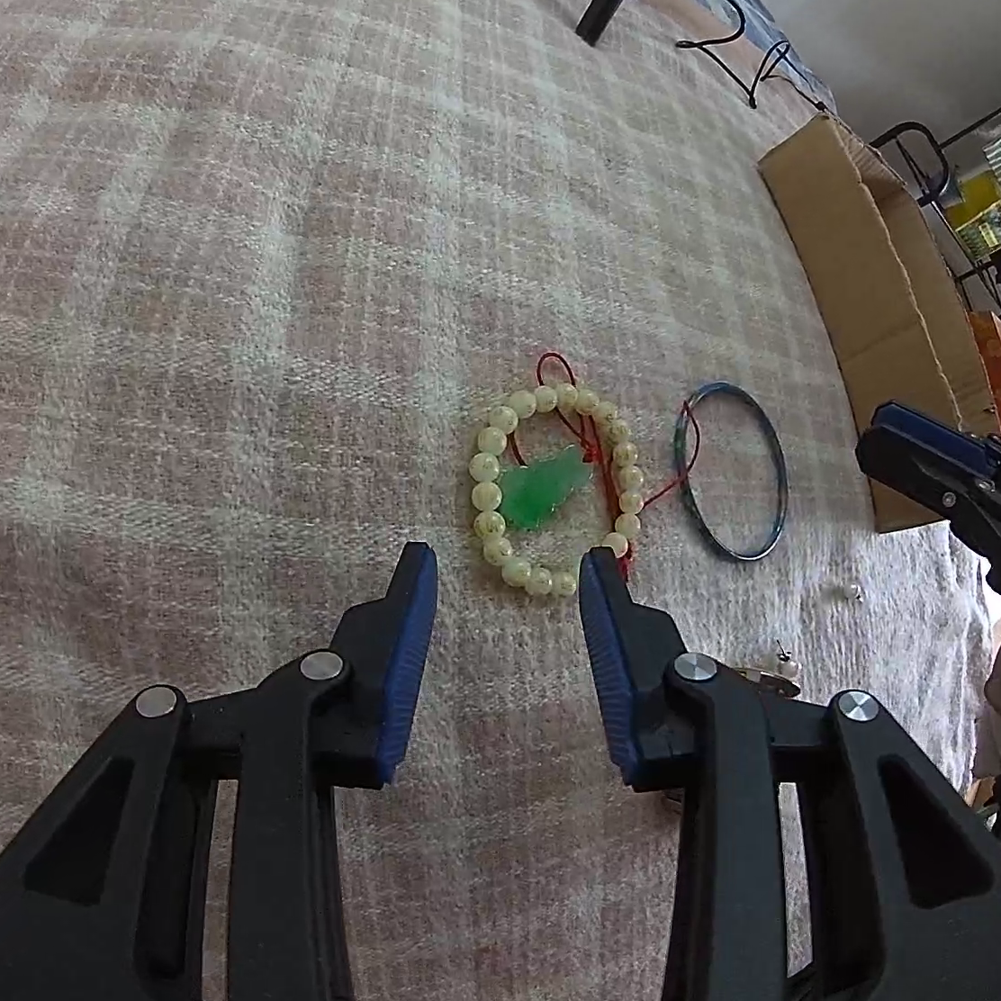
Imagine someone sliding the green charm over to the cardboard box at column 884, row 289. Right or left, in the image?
right
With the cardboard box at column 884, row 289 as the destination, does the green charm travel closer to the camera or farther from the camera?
farther
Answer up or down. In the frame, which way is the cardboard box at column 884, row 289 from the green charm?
up
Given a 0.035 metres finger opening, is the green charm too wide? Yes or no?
no
